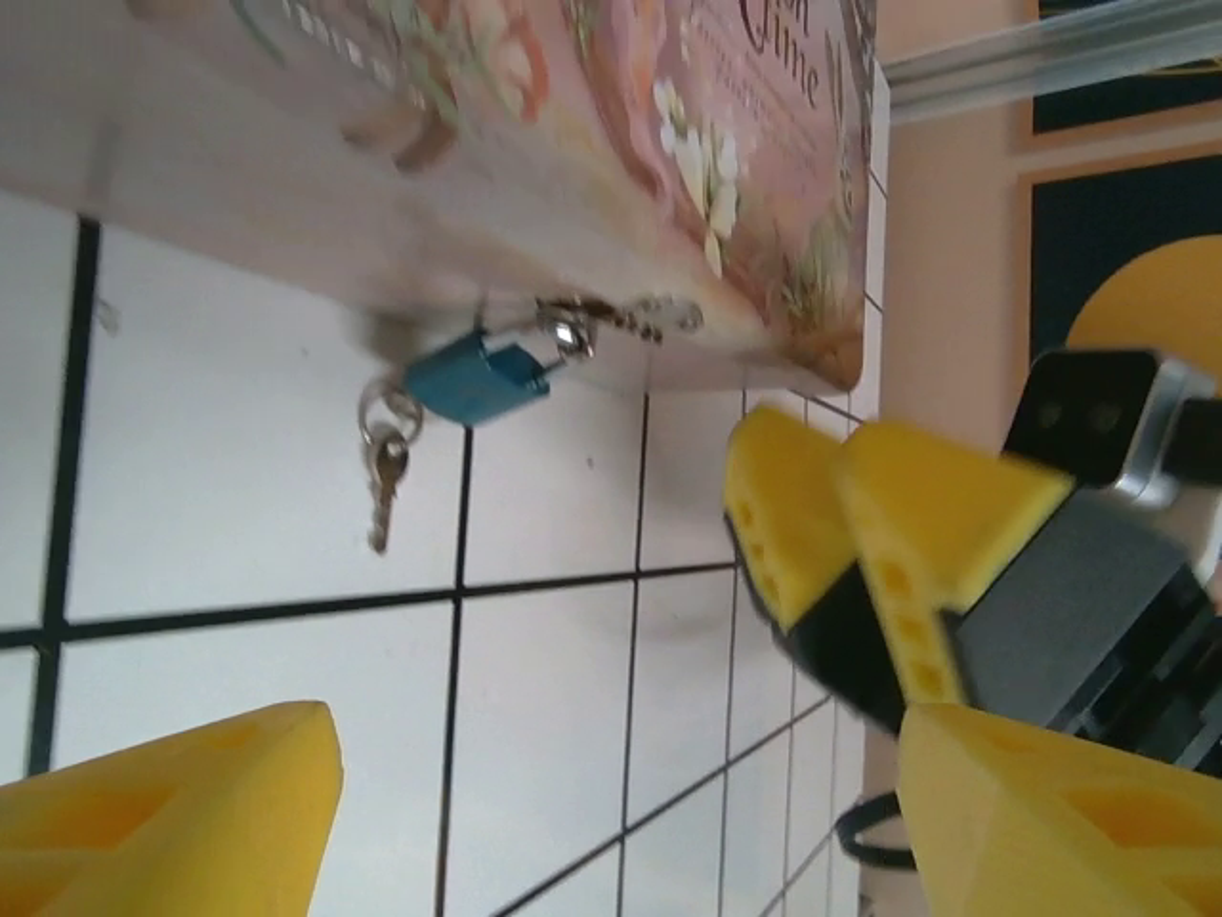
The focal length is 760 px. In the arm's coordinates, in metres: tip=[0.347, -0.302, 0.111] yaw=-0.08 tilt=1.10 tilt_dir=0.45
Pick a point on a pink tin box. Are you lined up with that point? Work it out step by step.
Pink tin box: at (575, 115)
Going straight down, the gripper lands at: (171, 642)
Gap right in the image ≈ 0.009 m
Gap up in the image ≈ 0.084 m
Image right, in the arm's axes = (cos(yaw), sin(yaw)) = (cos(-0.08), sin(-0.08)) = (0.997, -0.080)
Image up, in the arm's axes = (-sin(yaw), cos(yaw)) = (0.080, 0.997)
Move = gap right · image right + gap up · image up = 0.009 · (0.997, -0.080) + 0.084 · (0.080, 0.997) = (0.016, 0.083) m
New position = tip + move = (0.347, -0.302) + (0.016, 0.083) = (0.363, -0.219) m
Length of the move = √(0.016² + 0.083²) = 0.085 m
Lined up (within 0.02 m)? 0.085 ≥ 0.02, so no
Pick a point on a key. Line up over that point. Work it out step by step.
Key: at (386, 490)
Going straight down, the gripper lands at: (171, 642)
Gap right in the image ≈ 0.053 m
Gap up in the image ≈ 0.028 m
Image right, in the arm's axes = (cos(yaw), sin(yaw)) = (cos(-0.08), sin(-0.08)) = (0.997, -0.080)
Image up, in the arm's axes = (-sin(yaw), cos(yaw)) = (0.080, 0.997)
Move = gap right · image right + gap up · image up = 0.053 · (0.997, -0.080) + 0.028 · (0.080, 0.997) = (0.055, 0.024) m
New position = tip + move = (0.347, -0.302) + (0.055, 0.024) = (0.402, -0.278) m
Length of the move = √(0.055² + 0.024²) = 0.060 m
Lined up before moving (within 0.02 m)? 0.060 ≥ 0.02, so no
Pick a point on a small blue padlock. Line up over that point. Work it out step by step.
Small blue padlock: at (468, 375)
Going straight down, the gripper lands at: (171, 642)
Gap right in the image ≈ 0.047 m
Gap up in the image ≈ 0.054 m
Image right, in the arm's axes = (cos(yaw), sin(yaw)) = (cos(-0.08), sin(-0.08)) = (0.997, -0.080)
Image up, in the arm's axes = (-sin(yaw), cos(yaw)) = (0.080, 0.997)
Move = gap right · image right + gap up · image up = 0.047 · (0.997, -0.080) + 0.054 · (0.080, 0.997) = (0.051, 0.050) m
New position = tip + move = (0.347, -0.302) + (0.051, 0.050) = (0.398, -0.252) m
Length of the move = √(0.051² + 0.050²) = 0.071 m
Lined up before moving (within 0.02 m)? 0.071 ≥ 0.02, so no
